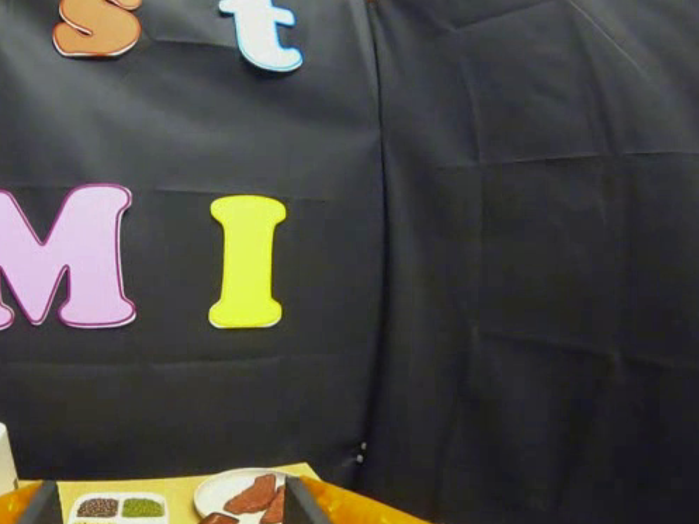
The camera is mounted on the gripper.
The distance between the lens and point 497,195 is 92.1 centimetres.
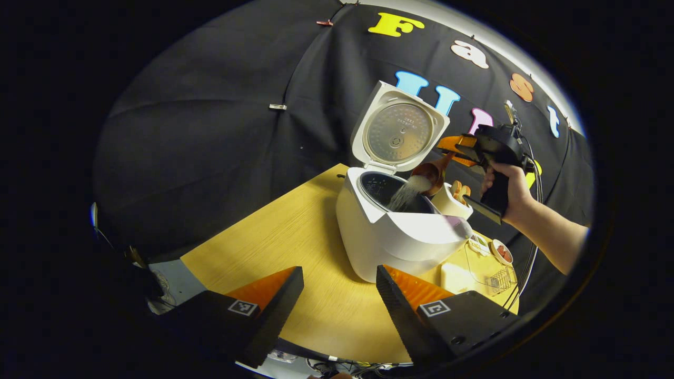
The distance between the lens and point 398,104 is 33.5 centimetres.
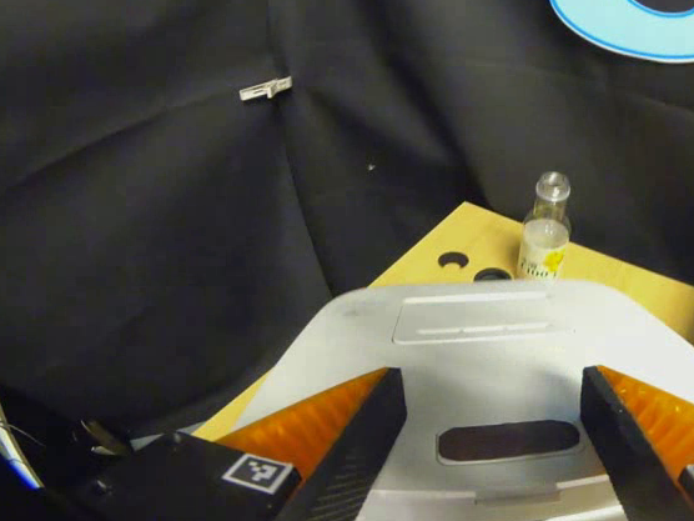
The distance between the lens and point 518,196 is 60.7 centimetres.
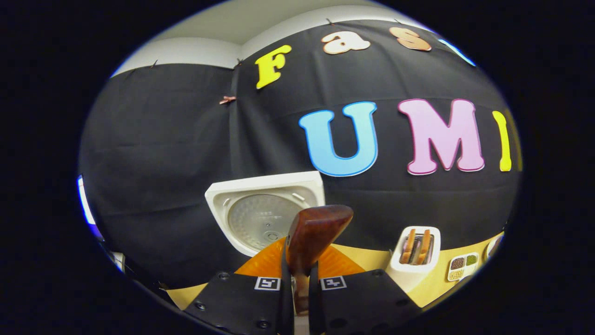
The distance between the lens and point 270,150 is 73.5 centimetres.
